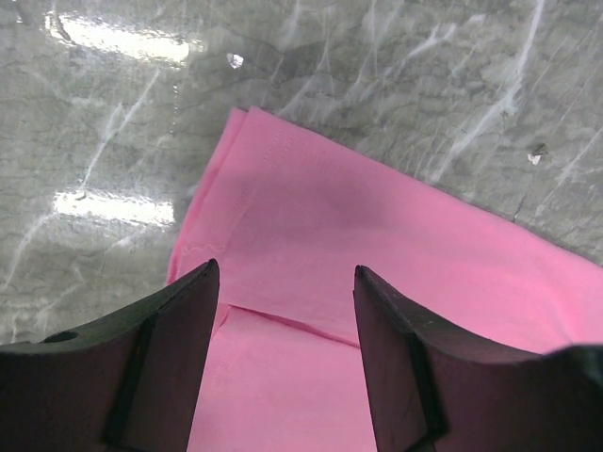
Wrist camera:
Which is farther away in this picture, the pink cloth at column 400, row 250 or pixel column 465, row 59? The pink cloth at column 400, row 250.
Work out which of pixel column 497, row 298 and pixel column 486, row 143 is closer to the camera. Pixel column 486, row 143.
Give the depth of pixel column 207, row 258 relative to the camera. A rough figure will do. 20cm.
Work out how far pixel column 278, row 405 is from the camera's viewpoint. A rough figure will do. 24cm.
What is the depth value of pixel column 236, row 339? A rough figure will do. 22cm.
